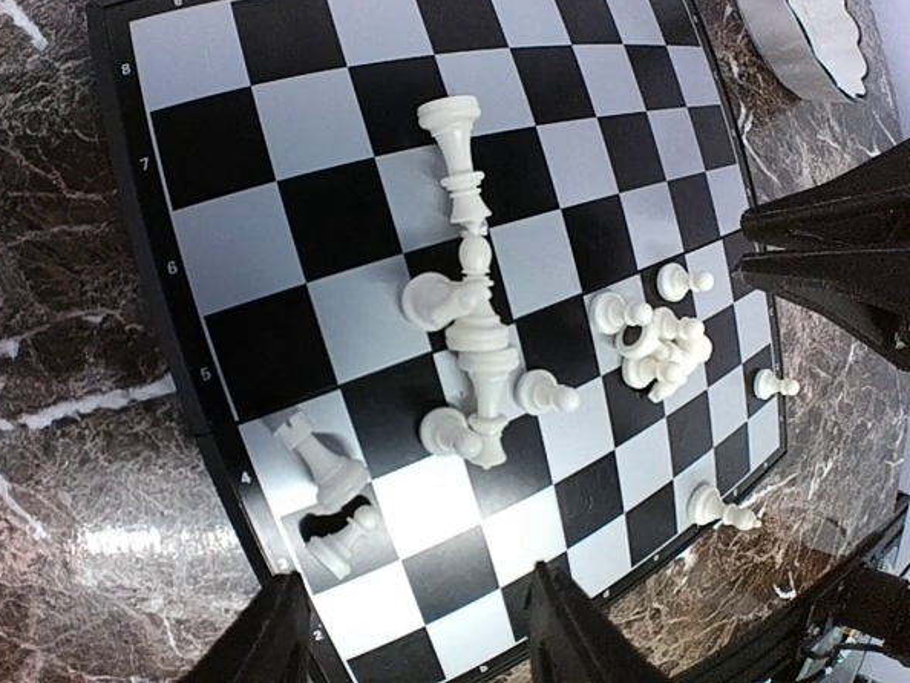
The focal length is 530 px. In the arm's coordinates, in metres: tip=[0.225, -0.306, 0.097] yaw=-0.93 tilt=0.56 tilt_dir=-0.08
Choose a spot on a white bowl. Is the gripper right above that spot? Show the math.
White bowl: at (806, 34)
Going straight down, the gripper lands at: (348, 510)
Error right in the picture ≈ 0.265 m
Error up in the picture ≈ 0.215 m
Picture right, in the arm's axes = (cos(yaw), sin(yaw)) = (cos(-0.93), sin(-0.93)) = (0.598, -0.802)
Picture up, in the arm's axes = (-sin(yaw), cos(yaw)) = (0.802, 0.598)
Move = error right × picture right + error up × picture up = 0.265 × (0.598, -0.802) + 0.215 × (0.802, 0.598) = (0.331, -0.084) m
New position = tip + move = (0.225, -0.306) + (0.331, -0.084) = (0.556, -0.390) m
Distance to move = √(0.331² + (-0.084)²) = 0.341 m
Lined up (within 0.02 m)? 0.341 ≥ 0.02, so no
